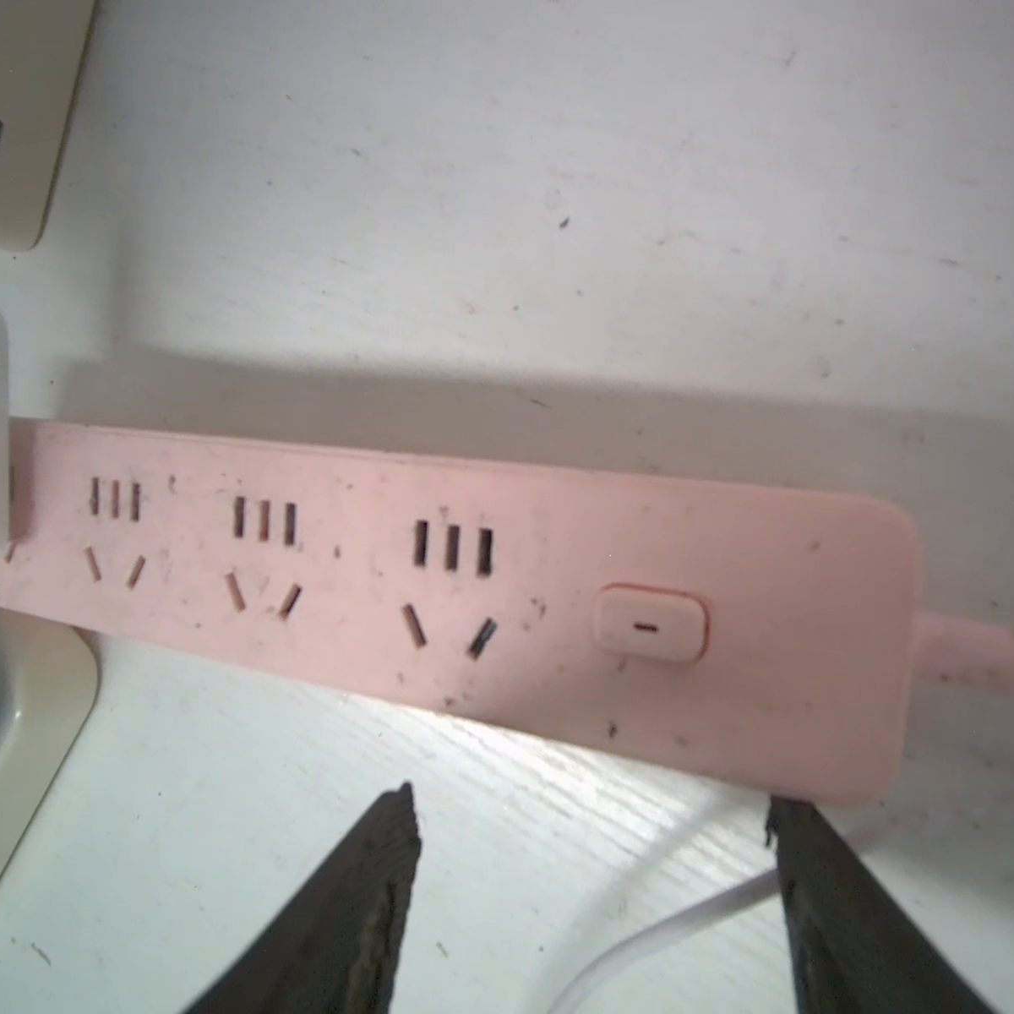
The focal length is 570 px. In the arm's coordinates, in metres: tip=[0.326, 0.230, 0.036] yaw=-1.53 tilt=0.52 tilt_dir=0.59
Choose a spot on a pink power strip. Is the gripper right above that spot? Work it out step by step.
Pink power strip: at (777, 572)
Going straight down, the gripper lands at: (625, 750)
Error right in the image ~ 0.030 m
Error up in the image ~ 0.042 m
Image right, in the arm's axes = (cos(yaw), sin(yaw)) = (cos(-1.53), sin(-1.53)) = (0.041, -0.999)
Image up, in the arm's axes = (-sin(yaw), cos(yaw)) = (0.999, 0.041)
Move = error right * image right + error up * image up = 0.030 * (0.041, -0.999) + 0.042 * (0.999, 0.041) = (0.043, -0.028) m
Target = tip + move = (0.326, 0.230) + (0.043, -0.028) = (0.369, 0.202) m
Distance to move = sqrt(0.043**2 + (-0.028)**2) = 0.051 m
Lined up (within 0.02 m)? 0.051 >= 0.02, so no
